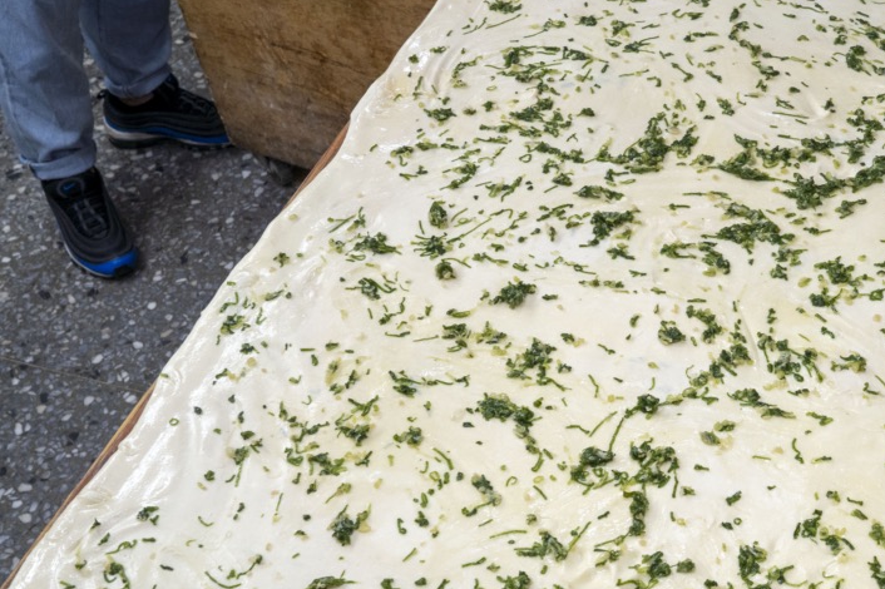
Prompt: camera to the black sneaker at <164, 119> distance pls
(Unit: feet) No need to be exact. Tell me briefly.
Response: That's 12 ft.

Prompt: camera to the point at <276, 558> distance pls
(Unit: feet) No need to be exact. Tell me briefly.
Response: That's 8 ft.

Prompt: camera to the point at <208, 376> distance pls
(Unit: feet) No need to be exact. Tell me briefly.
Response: That's 8 ft.

